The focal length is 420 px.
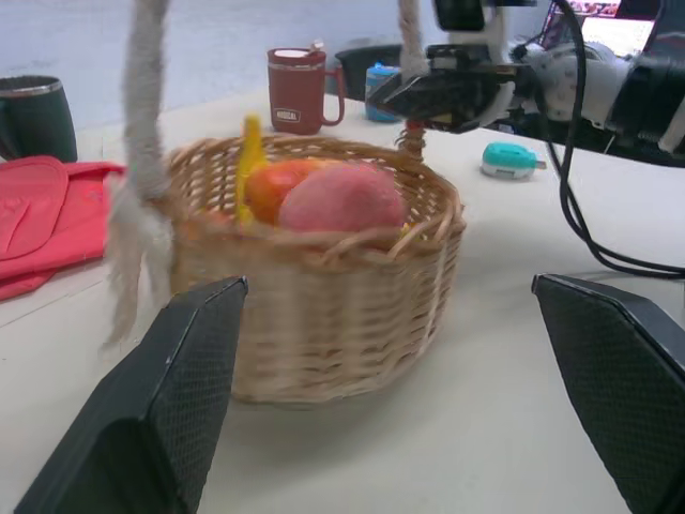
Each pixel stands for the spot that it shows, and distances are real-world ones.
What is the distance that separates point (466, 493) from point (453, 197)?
0.15 metres

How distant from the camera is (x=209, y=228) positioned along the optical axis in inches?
6.54

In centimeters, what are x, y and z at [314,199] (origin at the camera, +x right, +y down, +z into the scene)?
(-1.3, -2.8, 20.2)

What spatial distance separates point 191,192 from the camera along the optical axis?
30.2cm

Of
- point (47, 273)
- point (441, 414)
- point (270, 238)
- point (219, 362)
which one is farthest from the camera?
point (47, 273)

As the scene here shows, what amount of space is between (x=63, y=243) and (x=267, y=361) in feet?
0.85

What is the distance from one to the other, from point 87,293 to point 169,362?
0.978 feet

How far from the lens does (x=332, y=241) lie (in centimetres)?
16.4

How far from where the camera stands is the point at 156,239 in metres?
0.18

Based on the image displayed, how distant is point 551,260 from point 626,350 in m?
0.33

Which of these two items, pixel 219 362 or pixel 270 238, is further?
pixel 270 238

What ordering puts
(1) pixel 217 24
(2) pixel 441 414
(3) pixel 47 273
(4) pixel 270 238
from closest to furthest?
(4) pixel 270 238 < (2) pixel 441 414 < (3) pixel 47 273 < (1) pixel 217 24

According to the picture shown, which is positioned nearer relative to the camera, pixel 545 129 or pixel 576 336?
pixel 576 336

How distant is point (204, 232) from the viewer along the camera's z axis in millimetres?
167

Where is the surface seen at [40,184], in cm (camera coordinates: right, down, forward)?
(-29.7, -7.3, 41.3)

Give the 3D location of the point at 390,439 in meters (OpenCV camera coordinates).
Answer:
(0.025, 0.093, 0.217)

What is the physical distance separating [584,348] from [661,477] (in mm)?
24

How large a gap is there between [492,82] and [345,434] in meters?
0.23

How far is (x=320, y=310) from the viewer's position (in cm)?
17.7

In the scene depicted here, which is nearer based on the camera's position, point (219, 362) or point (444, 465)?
point (219, 362)

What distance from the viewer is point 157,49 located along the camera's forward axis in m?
0.15

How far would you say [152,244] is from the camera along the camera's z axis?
179 mm

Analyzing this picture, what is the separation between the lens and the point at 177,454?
0.06 meters
